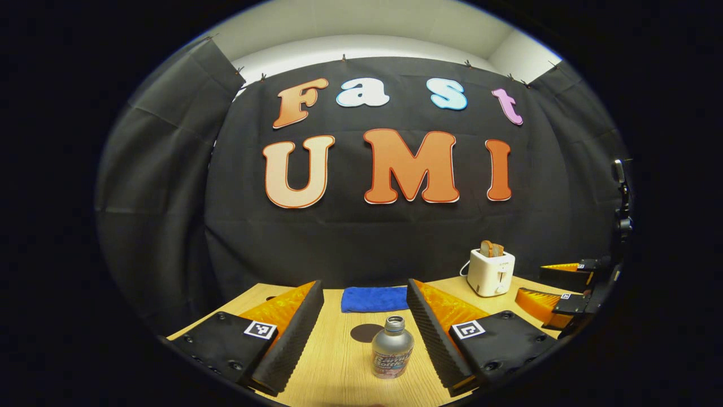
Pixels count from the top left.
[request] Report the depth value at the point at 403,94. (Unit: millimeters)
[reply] 545
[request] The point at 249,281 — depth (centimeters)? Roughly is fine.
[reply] 51
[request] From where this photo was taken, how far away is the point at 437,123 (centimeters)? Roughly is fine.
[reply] 55
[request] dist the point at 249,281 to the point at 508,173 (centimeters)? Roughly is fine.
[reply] 112
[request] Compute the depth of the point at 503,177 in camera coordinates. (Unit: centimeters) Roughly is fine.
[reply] 55
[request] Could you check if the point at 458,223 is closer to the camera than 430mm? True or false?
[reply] false
